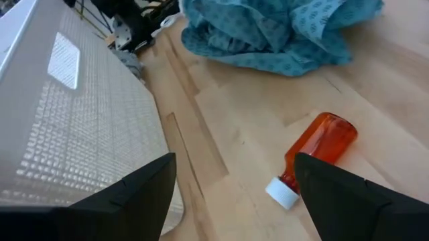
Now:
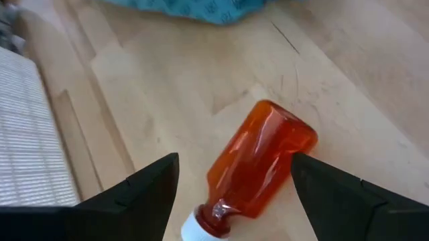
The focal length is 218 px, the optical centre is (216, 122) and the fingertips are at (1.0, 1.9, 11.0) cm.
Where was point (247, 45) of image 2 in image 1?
[307, 88]
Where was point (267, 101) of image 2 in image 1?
[324, 112]
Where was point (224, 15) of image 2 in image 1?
[294, 71]
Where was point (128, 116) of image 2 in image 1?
[221, 128]
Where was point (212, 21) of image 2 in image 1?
[286, 74]
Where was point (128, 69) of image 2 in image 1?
[223, 101]
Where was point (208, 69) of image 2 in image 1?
[281, 101]
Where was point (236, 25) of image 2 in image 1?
[300, 77]
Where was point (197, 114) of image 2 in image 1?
[273, 126]
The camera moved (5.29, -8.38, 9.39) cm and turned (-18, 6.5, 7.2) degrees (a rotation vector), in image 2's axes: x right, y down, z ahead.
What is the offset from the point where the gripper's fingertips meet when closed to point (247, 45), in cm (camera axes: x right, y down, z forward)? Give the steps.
Match in image 1: (307, 88)
Lens distortion: small
Corrected for the turn = (307, 88) rotated by (18, -6.5, -7.2) degrees = (278, 4)
Parallax in y = 4 - 45 = -41 px
Pixels from centre = 4 - 122 = -118 px
Depth = (focal length × move down - pixels from centre × move ahead) / parallax = (218 × (-8.38) - (-118) × 9.39) / (-41) = (-1826.84 - (-1108.02)) / (-41) = -718.82 / (-41) = 17.5 cm
Right of the camera = (x - centre x) × depth / focal length = (247 - 216) × 17.5 / 218 = 2.5 cm
Down from the camera = (y - centre y) × depth / focal length = (45 - 122) × 17.5 / 218 = -6.2 cm
Offset = (right, down, depth) - fingertips = (2.5, -6.2, 17.5) - (1.0, 1.9, 11.0) = (1.5, -8.1, 6.5) cm
If I closed now, would that point be between the fingertips? no
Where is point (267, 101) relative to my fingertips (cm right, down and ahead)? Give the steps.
Match in image 1: (324, 112)
Lens distortion: small
Corrected for the turn = (324, 112) rotated by (18, -6.5, -7.2) degrees = (295, 30)
Parallax in y = 30 - 101 = -71 px
Pixels from centre = 30 - 122 = -92 px
Depth = (focal length × move down - pixels from centre × move ahead) / parallax = (218 × (-8.38) - (-92) × 9.39) / (-71) = (-1826.84 - (-863.88)) / (-71) = -962.96 / (-71) = 13.6 cm
Right of the camera = (x - centre x) × depth / focal length = (267 - 216) × 13.6 / 218 = 3.2 cm
Down from the camera = (y - centre y) × depth / focal length = (101 - 122) × 13.6 / 218 = -1.3 cm
Offset = (right, down, depth) - fingertips = (3.2, -1.3, 13.6) - (1.0, 1.9, 11.0) = (2.2, -3.2, 2.6) cm
If I closed now, would that point be between the fingertips? no
